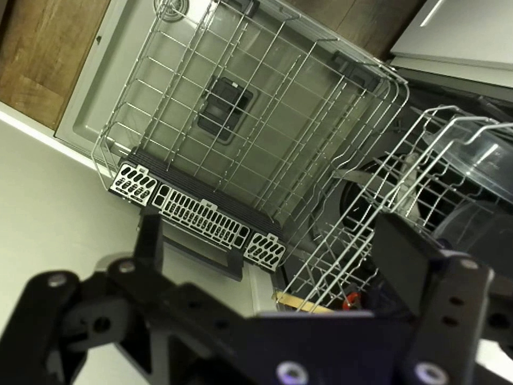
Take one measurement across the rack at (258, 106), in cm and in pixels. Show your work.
Actual size ≈ 60.8 cm
Edges: (134, 63), (334, 170)
Apparent size = √((334 - 134)² + (170 - 63)²) = 227 px
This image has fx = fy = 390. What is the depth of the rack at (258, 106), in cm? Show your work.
Distance from the camera = focal length · actual size / apparent size = 390 · 60.8 / 227 = 104.5 cm
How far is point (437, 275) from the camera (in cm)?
12.1
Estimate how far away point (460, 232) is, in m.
0.735
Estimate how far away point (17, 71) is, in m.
1.225
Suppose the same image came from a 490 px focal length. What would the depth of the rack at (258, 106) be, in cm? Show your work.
Distance from the camera = focal length · actual size / apparent size = 490 · 60.8 / 227 = 131.2 cm
